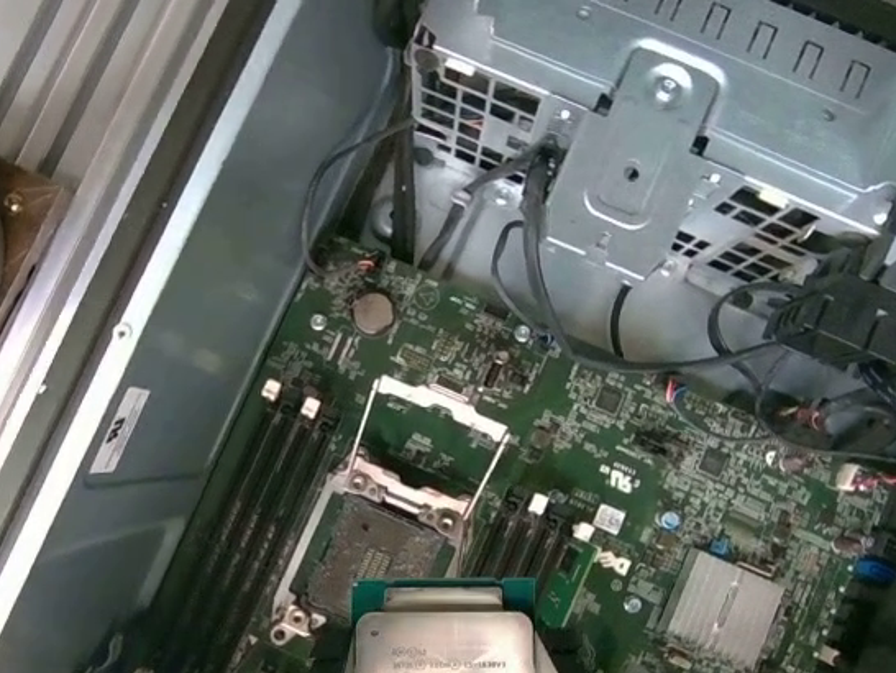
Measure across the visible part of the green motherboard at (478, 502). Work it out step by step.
True size ≈ 30.0 cm
Endpoints: (252, 403), (824, 655)
Apparent size = √((824 - 252)² + (655 - 403)²) = 625 px
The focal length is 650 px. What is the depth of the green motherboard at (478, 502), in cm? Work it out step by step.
Distance from the camera = focal length · true size / apparent size = 650 · 30.0 / 625 = 31.2 cm
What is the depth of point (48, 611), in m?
0.224
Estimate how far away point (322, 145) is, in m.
0.278
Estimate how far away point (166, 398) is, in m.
0.235
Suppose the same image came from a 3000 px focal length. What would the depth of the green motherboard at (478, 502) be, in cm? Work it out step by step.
Distance from the camera = focal length · true size / apparent size = 3000 · 30.0 / 625 = 144.0 cm
